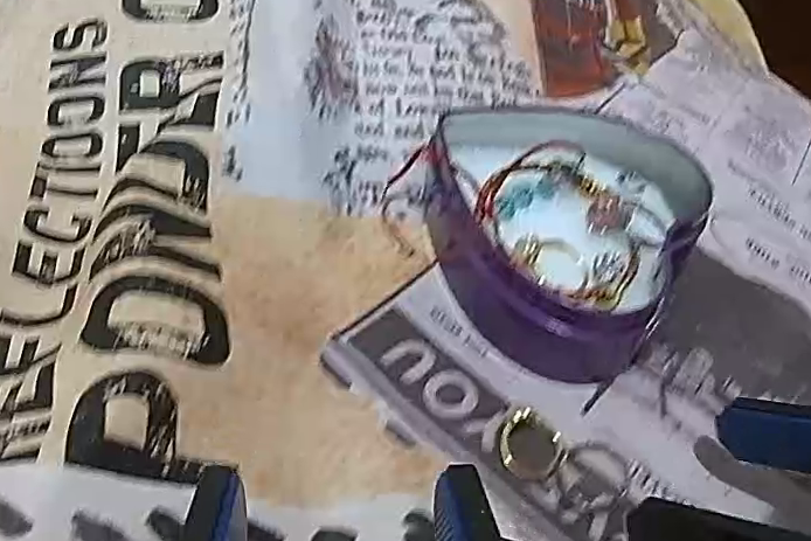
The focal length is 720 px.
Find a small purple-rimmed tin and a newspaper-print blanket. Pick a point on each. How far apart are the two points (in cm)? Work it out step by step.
Small purple-rimmed tin: pixel (559, 338), depth ≈ 20.1 cm
Newspaper-print blanket: pixel (39, 126), depth ≈ 24.7 cm
Offset in the image plane ≈ 19.2 cm
Depth offset = 24.7 − 20.1 = 4.6 cm
Total distance = √(offset in the image plane² + depth offset²) = √(19.2² + 4.6²) = 19.7 cm
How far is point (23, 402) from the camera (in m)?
0.154
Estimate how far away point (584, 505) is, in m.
0.184
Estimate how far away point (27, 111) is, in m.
0.249
